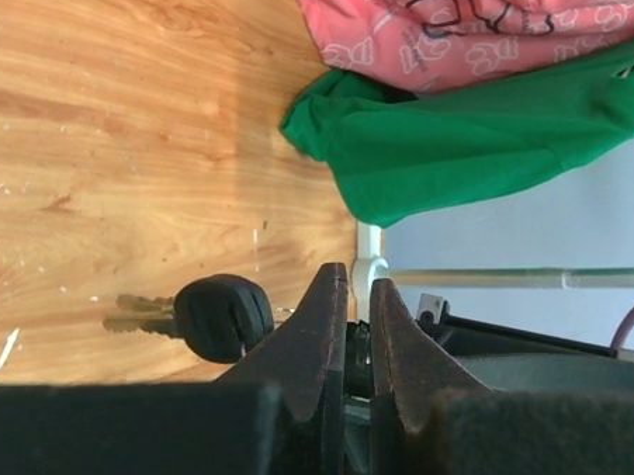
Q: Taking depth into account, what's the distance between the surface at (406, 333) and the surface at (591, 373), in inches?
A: The distance of the surface at (406, 333) from the surface at (591, 373) is about 5.1in.
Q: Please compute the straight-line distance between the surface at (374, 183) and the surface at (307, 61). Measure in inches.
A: A straight line from the surface at (374, 183) to the surface at (307, 61) would be 8.8in long.
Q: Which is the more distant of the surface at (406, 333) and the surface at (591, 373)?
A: Of the pair the surface at (406, 333) and the surface at (591, 373), the one farther out is the surface at (591, 373).
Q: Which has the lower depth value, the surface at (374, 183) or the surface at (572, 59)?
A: In the comparison between the surface at (374, 183) and the surface at (572, 59), the closer to the camera is the surface at (374, 183).
